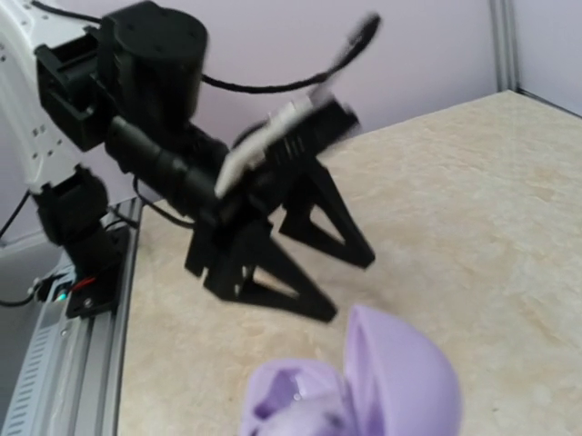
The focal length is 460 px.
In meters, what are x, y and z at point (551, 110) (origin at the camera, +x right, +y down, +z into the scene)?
(0.439, -0.179, 0.696)

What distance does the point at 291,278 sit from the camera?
0.27 meters

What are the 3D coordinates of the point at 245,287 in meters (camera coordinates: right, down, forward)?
(-0.026, 0.045, 0.298)

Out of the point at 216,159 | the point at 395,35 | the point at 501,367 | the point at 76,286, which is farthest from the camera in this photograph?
the point at 395,35

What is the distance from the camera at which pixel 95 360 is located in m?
0.46

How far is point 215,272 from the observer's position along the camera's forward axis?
29.1 cm

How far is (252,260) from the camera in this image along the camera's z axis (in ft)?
0.89

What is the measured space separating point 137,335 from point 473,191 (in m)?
0.43

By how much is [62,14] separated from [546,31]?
2.439 feet

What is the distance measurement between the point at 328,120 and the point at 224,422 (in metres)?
0.26

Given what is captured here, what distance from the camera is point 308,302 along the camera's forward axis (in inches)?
11.07

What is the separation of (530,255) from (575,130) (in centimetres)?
31.7

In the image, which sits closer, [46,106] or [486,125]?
[46,106]

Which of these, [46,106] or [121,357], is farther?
[121,357]

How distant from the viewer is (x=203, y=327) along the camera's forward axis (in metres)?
0.47

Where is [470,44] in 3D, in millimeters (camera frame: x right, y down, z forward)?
(349, -331, 814)

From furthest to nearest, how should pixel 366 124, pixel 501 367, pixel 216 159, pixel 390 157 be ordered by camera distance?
pixel 366 124 > pixel 390 157 > pixel 501 367 > pixel 216 159

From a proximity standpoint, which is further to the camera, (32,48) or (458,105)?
(458,105)

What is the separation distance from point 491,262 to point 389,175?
0.770 feet

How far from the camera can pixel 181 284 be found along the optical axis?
54.5 centimetres

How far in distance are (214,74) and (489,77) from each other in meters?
0.54

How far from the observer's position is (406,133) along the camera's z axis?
2.455 ft

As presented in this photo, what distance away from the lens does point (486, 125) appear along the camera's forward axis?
704 mm
